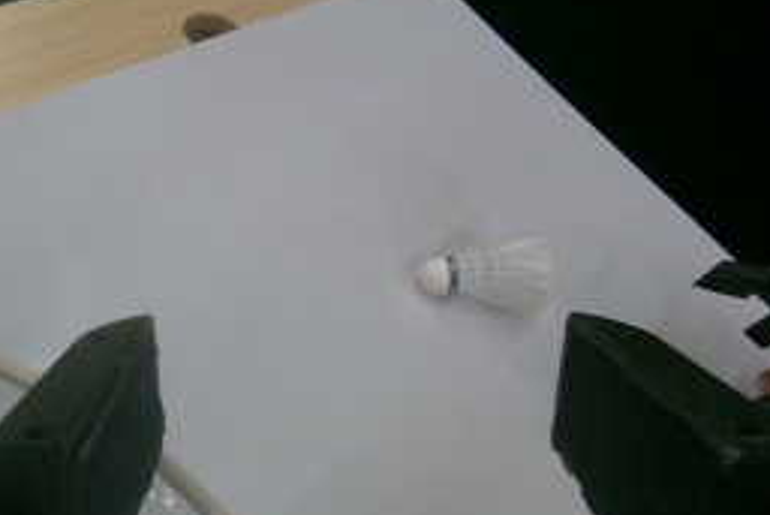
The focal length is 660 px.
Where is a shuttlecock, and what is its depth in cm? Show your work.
Location: (485, 275)
Edge pixels: (416, 277), (551, 277)
Size in pixels = 551 - 416 = 135 px
Physical size ≈ 8.6 cm
Distance from the camera = focal length × physical size / size in pixels = 660 × 8.6 / 135 = 42.0 cm
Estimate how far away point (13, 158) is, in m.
0.39
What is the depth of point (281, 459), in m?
0.36
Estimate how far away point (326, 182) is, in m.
0.46
